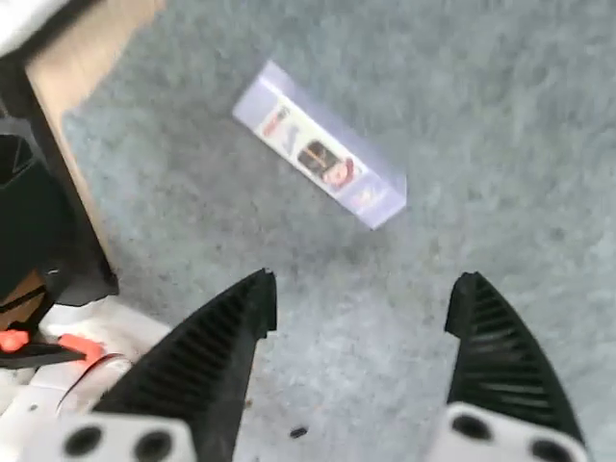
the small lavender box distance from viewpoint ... 148 mm
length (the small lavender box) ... 67 mm
